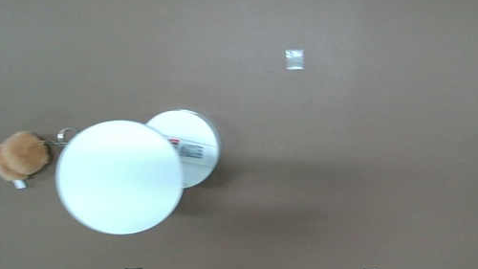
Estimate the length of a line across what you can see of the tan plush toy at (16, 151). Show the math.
Physical size ≈ 6.1 cm
Edges: (9, 138), (30, 174)
Apparent size = √((30 − 9)² + (174 − 138)²) = 42 px
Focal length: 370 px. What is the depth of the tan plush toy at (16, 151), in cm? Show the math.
Depth = focal length × physical size / apparent size = 370 × 6.1 / 42 = 53.7 cm
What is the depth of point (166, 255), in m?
0.604
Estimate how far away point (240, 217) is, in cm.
60.0
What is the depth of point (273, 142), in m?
0.587
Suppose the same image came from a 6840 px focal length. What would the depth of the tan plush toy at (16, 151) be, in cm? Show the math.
Depth = focal length × physical size / apparent size = 6840 × 6.1 / 42 = 993.4 cm
